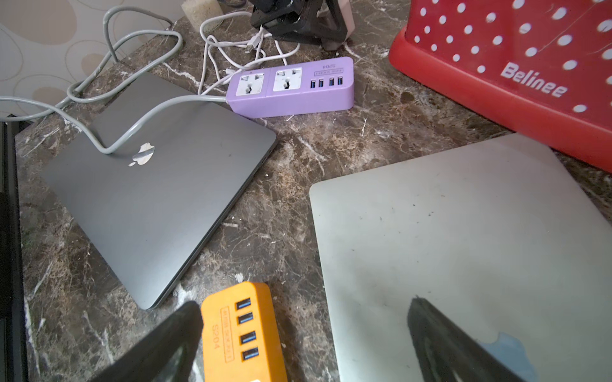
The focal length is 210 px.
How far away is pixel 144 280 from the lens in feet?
0.69

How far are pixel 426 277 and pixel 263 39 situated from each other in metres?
0.39

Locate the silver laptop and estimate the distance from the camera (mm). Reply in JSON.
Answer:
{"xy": [463, 231], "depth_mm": 172}

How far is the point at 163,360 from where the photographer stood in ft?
0.23

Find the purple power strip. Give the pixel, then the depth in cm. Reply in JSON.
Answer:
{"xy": [291, 88], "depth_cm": 25.3}

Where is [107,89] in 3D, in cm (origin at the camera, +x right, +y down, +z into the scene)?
(-36.6, -17.3, 39.6)

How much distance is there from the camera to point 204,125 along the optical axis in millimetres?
283

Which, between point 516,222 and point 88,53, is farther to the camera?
point 88,53

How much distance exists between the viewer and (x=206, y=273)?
8.48 inches

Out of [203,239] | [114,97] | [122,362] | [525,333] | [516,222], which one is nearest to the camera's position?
[122,362]

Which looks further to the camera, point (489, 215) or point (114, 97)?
point (114, 97)

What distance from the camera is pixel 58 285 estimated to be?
246mm

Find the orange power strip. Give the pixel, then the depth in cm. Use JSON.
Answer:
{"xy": [242, 330], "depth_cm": 16.0}

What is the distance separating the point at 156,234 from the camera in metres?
0.23

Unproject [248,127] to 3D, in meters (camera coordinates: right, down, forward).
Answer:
(-0.070, -0.072, 0.265)

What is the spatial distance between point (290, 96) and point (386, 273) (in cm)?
20.1

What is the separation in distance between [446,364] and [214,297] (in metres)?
0.16

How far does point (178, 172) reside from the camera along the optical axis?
25.9cm

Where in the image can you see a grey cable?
(133, 129)

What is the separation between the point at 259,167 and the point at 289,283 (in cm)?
12.6

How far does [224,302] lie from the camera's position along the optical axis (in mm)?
170
